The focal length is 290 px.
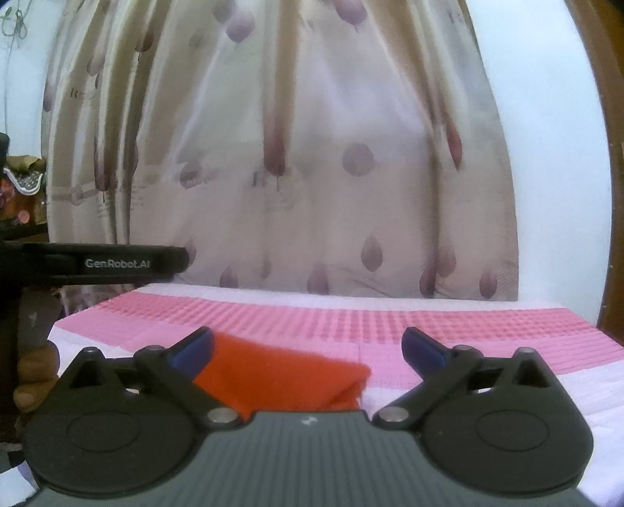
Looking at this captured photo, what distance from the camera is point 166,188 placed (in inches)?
28.06

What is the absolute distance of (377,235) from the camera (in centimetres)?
67.4

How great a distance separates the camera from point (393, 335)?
0.480 meters

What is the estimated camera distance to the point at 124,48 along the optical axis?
602mm

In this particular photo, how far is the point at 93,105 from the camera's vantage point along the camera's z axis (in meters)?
0.651

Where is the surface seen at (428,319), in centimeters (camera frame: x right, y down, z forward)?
(23.0, 12.0, 54.7)

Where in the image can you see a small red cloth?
[281, 378]

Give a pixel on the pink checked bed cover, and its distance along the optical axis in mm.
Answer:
(390, 319), 552 mm

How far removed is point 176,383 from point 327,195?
0.641 meters

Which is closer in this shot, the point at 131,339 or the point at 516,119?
the point at 131,339

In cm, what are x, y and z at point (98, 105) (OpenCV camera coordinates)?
(-70.5, -50.7, 63.9)

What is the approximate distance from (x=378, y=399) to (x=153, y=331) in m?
0.402

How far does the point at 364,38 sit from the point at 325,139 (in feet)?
1.030

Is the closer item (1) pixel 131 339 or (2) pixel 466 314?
(1) pixel 131 339

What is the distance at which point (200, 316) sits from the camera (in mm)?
552

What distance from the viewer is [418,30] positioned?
1.683 ft

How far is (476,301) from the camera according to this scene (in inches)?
25.04

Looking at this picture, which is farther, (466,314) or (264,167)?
(264,167)

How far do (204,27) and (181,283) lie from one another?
0.795 meters
